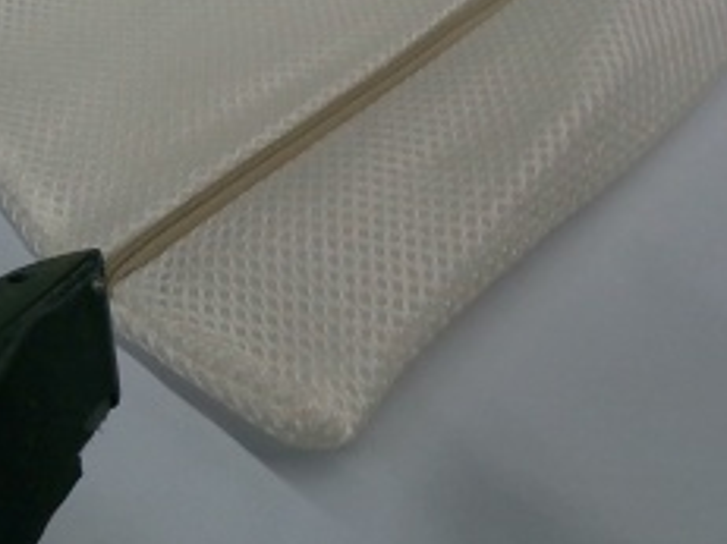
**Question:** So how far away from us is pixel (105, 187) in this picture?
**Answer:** Looks like 7.5 in.

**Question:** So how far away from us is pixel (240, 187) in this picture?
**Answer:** Looks like 7.1 in.

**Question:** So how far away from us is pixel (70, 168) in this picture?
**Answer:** Looks like 7.7 in.

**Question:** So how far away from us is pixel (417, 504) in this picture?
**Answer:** Looks like 5.8 in.

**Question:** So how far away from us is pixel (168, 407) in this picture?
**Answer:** Looks like 6.4 in.

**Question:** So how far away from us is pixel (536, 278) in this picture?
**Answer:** Looks like 6.8 in.

